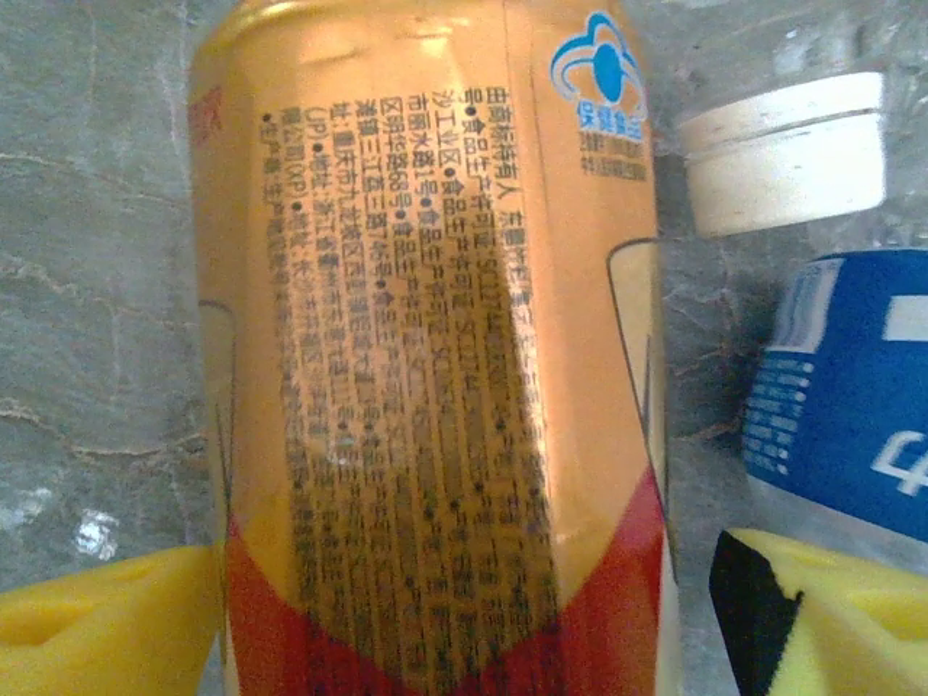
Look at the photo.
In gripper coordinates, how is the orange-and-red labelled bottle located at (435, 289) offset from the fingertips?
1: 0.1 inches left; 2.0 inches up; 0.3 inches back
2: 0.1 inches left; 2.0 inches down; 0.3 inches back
1
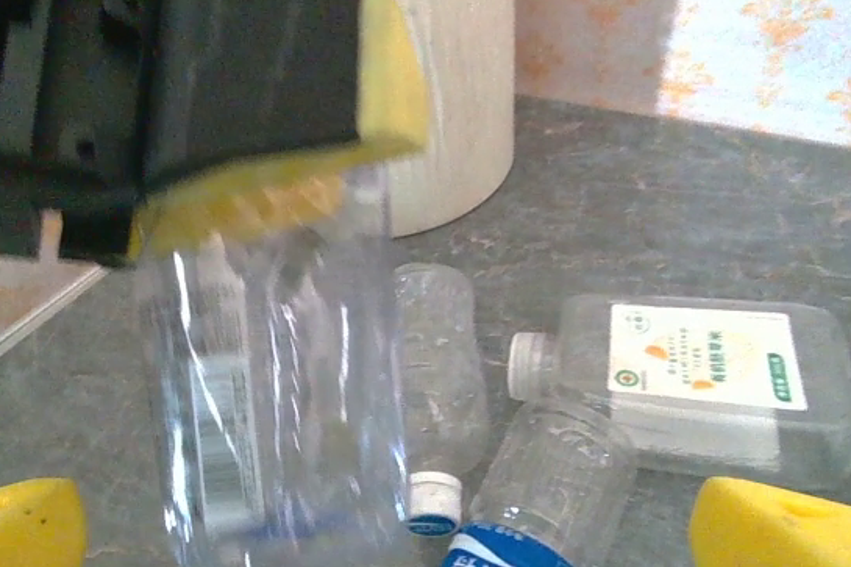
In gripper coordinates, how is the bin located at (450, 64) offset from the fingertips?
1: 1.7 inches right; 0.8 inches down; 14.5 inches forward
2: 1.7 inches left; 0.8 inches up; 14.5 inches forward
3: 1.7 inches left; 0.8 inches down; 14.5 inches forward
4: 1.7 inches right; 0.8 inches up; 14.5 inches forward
4
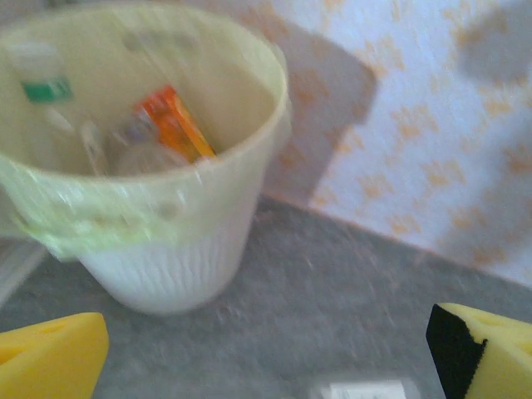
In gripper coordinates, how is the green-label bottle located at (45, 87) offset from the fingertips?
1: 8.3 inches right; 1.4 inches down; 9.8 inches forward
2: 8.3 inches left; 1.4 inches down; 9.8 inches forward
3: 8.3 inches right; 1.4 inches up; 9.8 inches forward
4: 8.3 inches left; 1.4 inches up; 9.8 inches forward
4
